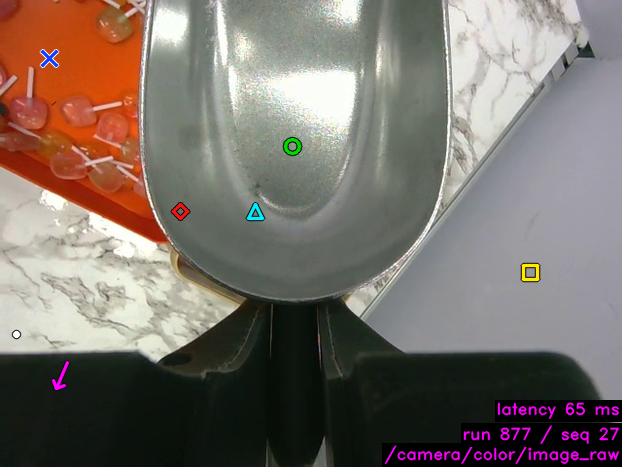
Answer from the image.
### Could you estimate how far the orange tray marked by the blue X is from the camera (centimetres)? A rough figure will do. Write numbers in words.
twenty-six centimetres

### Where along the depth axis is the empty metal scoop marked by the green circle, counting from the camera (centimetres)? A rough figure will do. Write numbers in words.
eleven centimetres

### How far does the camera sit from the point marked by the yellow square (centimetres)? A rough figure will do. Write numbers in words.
forty-four centimetres

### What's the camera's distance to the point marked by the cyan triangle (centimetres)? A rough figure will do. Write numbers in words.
eleven centimetres

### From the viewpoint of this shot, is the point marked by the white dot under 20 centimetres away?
no

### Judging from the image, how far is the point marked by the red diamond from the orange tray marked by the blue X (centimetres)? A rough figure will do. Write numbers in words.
twenty-five centimetres

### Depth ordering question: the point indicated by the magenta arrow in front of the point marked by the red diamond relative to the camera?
yes

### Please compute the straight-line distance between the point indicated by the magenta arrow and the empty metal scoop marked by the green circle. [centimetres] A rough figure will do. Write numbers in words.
nine centimetres

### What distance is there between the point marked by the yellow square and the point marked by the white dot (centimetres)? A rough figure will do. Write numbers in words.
fifty-one centimetres

